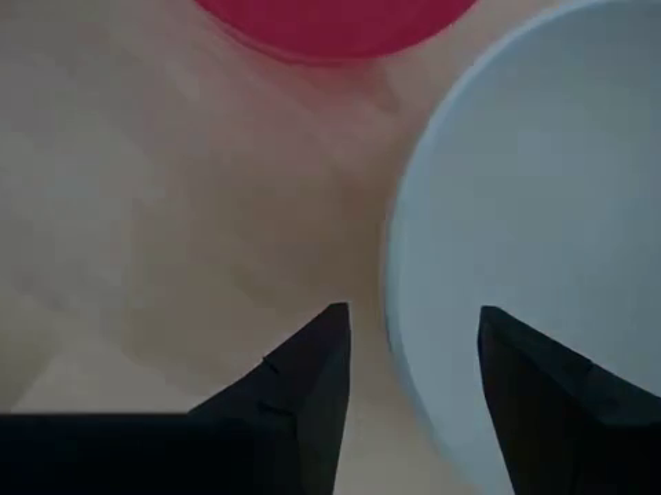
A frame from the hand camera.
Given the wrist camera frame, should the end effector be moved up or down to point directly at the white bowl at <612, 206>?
up

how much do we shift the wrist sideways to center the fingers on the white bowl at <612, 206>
right by 78 mm

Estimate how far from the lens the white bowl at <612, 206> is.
about 161 mm

